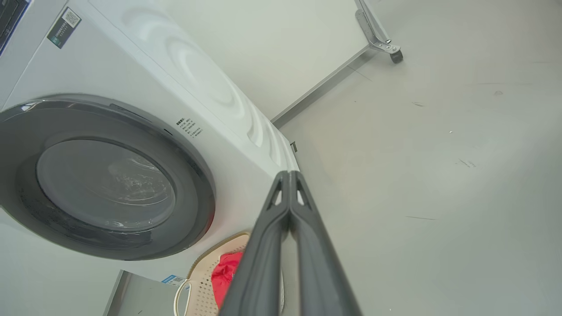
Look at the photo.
Give the 3D distance separating the point at (399, 132) and the door at (106, 175). Answer in cm. -> As the crow flies, the point at (399, 132) to the door at (106, 175) is 77.7 cm.
Give the 3D distance separating the point at (301, 50) and the point at (313, 155). Answer in cm. -> As the crow flies, the point at (301, 50) to the point at (313, 155) is 46.8 cm.
Give the 3D distance separating the point at (355, 253) and the point at (154, 250). Answer in cm. -> As the crow flies, the point at (355, 253) to the point at (154, 250) is 52.9 cm.
Give the 3D distance separating the point at (105, 164) and the point at (274, 107). Answer in cm. -> As the crow flies, the point at (105, 164) to the point at (274, 107) is 75.6 cm.
Is the door at (106, 175) located more distant from the camera compared to the point at (301, 50)? -> no
